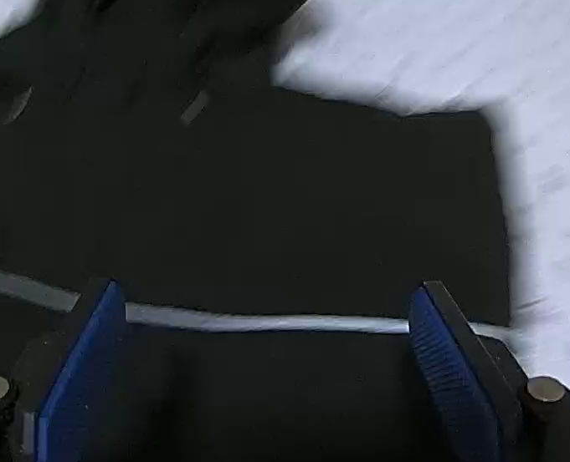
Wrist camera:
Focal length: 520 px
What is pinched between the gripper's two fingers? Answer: Nothing, the fingers are apart
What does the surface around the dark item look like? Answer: It is a pale, whitish surface that looks blurry and slightly textured.
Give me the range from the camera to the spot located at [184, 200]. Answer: roughly 0.281 metres
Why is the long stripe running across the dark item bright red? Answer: The stripe isn't red; it is light grey or whitish.
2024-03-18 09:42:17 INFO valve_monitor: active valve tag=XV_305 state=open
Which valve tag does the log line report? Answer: XV_305
